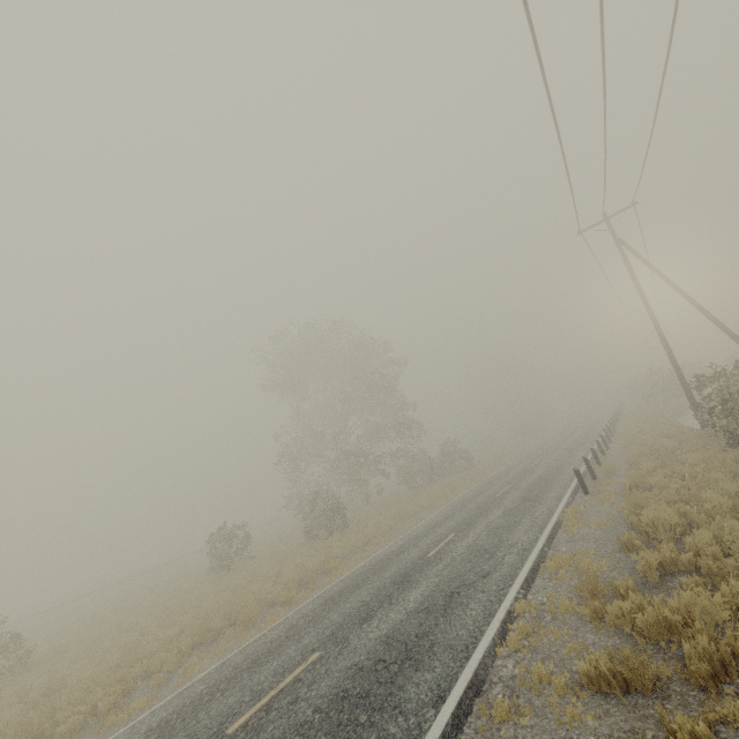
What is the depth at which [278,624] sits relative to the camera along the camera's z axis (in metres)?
11.0

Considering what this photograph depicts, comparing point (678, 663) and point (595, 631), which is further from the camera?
point (595, 631)

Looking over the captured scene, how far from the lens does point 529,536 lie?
11.1 meters

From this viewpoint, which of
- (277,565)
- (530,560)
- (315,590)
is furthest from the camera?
(277,565)

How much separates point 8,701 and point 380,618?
13.4 metres

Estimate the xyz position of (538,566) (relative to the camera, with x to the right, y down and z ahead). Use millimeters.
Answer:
(4160, 4841, 9086)

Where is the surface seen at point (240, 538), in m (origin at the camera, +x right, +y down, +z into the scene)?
(-8.40, 11.03, 24.09)

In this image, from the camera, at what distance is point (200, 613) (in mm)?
15078

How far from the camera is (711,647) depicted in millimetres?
4457

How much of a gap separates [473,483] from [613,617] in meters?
22.1

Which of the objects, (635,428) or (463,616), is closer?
(463,616)

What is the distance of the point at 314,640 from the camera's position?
8703 millimetres

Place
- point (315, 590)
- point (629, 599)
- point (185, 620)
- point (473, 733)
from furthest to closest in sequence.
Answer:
1. point (185, 620)
2. point (315, 590)
3. point (629, 599)
4. point (473, 733)

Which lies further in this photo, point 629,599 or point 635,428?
point 635,428

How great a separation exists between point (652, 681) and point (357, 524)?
21.0m

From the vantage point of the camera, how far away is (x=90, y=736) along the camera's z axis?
8414 mm

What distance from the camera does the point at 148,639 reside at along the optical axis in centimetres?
1377

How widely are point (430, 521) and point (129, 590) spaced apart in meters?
30.0

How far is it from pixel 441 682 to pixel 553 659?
177 cm

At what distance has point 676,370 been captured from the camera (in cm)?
1820

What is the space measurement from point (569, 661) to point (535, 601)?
82.3 inches

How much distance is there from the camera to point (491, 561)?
32.9ft
